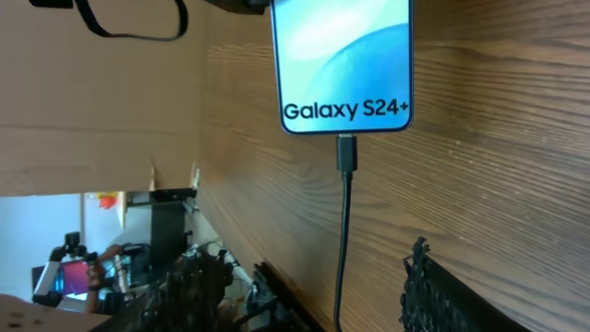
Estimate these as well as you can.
To aim directly at the phone at [342, 10], the end effector must shift, in its own camera frame, up.
The approach depth from the fingertips to the phone at [342, 10] is about 0.11 meters.
